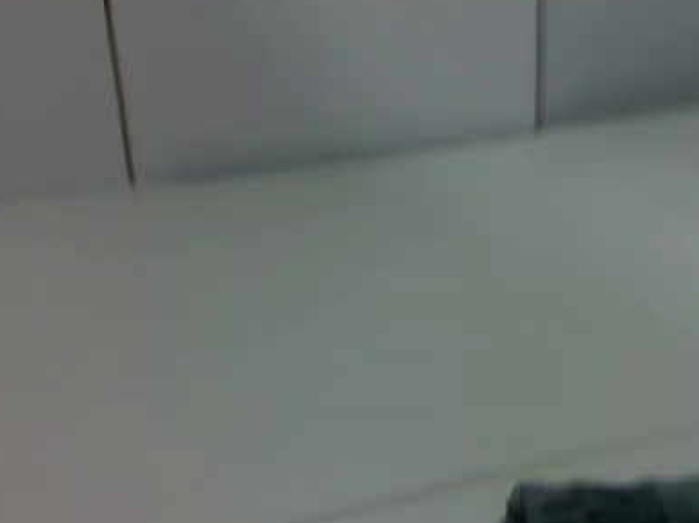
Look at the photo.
Input: So how far away from us is pixel column 328, row 135 in this picture (centimetres)? A rough figure will do. Say it as you would aloud.
Output: Ninety-nine centimetres.
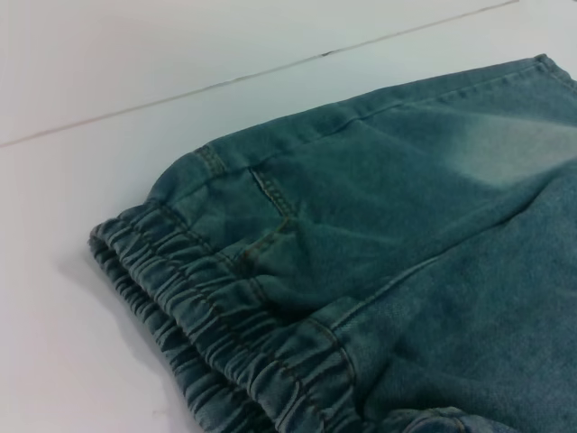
Input: So how far away from us is pixel column 227, row 299 in this picture (centimetres)? A rough figure will do. Say it as you would aloud.
Output: Twenty-six centimetres.
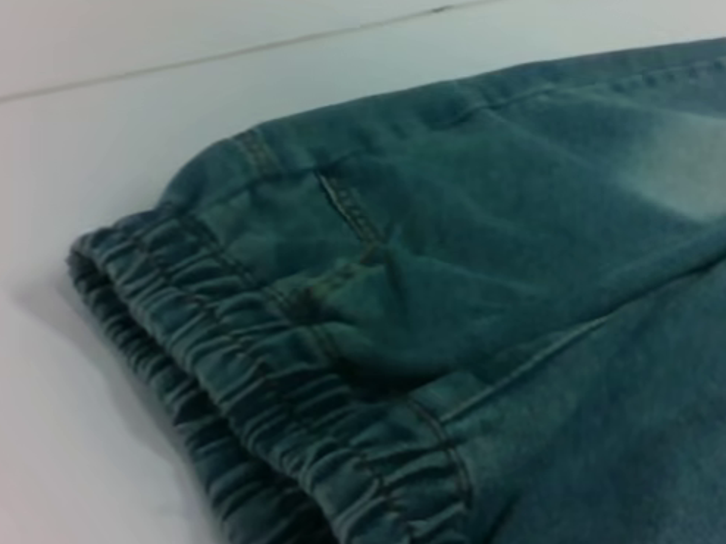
Input: So how far away from us is pixel column 257, row 247 in this picture (centimetres)? A rough figure will do. Say it as you would aloud.
Output: Thirty-two centimetres.
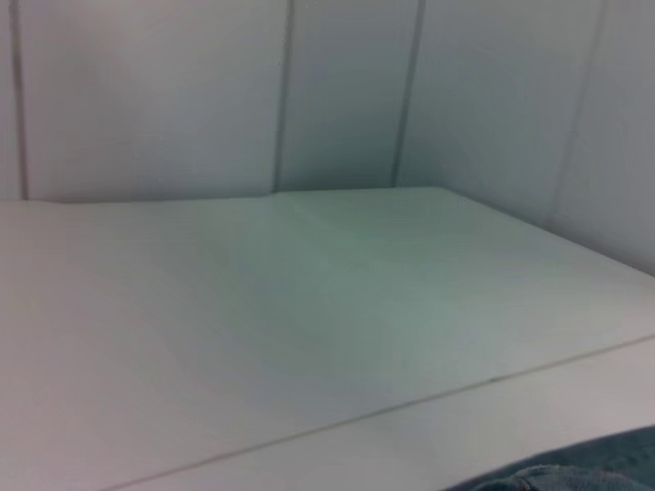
Input: So how far away from us is pixel column 394, row 365 in this picture (centimetres)? A rough figure will do. Say it as you would aloud.
Output: Fifty-nine centimetres.
